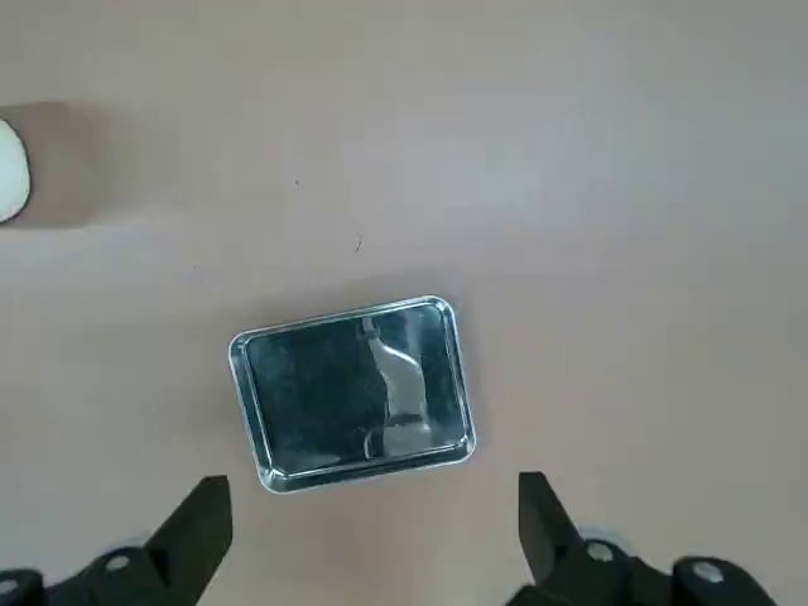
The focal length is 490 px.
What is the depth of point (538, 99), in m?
0.54
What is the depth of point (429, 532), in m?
0.62
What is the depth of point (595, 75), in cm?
53.6
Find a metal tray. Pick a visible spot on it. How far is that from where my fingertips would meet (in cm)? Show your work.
Where the fingertips would meet: at (378, 476), depth ~ 15.6 cm
Metal tray: at (351, 394), depth ~ 58.6 cm
Forward = object depth - fingertip depth = 58.6 - 15.6 = 43.0 cm
Right of the fingertips ~ -5.6 cm
Down from the fingertips ~ 5.2 cm
Straight-line distance = sqrt(forward**2 + right**2 + down**2) = sqrt(43.0**2 + (-5.6)**2 + 5.2**2) = 43.7 cm
